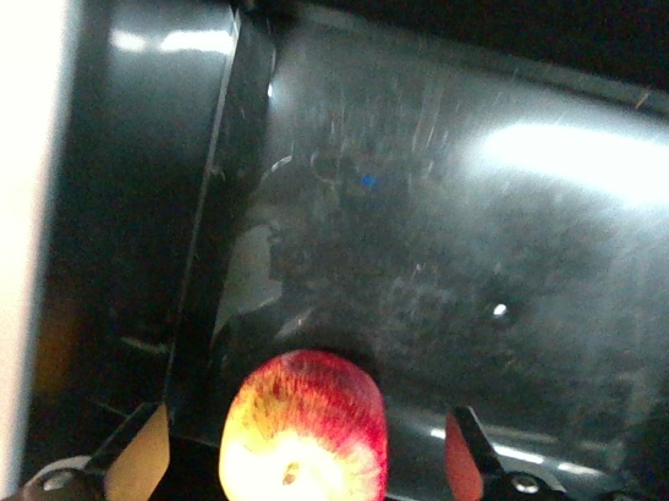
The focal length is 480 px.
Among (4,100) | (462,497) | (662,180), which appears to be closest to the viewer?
(462,497)

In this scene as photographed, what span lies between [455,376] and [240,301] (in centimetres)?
11.2

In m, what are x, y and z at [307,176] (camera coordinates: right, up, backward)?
(-0.013, 0.034, -0.221)

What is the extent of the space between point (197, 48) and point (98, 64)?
0.06 meters

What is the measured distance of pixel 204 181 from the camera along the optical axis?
0.23m

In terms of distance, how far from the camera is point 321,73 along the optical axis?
0.21 meters

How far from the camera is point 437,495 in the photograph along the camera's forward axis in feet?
0.80

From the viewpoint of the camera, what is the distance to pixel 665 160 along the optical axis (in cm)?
20.2

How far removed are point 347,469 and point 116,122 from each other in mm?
144

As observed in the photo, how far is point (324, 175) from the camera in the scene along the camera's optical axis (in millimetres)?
220

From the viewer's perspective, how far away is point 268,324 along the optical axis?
0.776 ft

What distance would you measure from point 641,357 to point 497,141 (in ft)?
0.40

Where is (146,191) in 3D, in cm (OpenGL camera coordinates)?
(-7.1, 2.3, -18.0)

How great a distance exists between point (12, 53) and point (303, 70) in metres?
0.14

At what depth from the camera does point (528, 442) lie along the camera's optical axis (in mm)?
231

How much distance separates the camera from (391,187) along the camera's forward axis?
0.22 metres

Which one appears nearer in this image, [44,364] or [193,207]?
[44,364]

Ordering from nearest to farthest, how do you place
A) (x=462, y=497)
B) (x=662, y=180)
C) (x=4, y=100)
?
1. (x=462, y=497)
2. (x=662, y=180)
3. (x=4, y=100)

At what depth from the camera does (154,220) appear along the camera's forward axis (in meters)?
0.19

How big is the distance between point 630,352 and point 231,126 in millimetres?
214

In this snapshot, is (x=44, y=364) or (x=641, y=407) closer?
(x=44, y=364)

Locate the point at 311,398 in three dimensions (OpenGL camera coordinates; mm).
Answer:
(-9, -57, -182)

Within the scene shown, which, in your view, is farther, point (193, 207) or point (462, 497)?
point (193, 207)
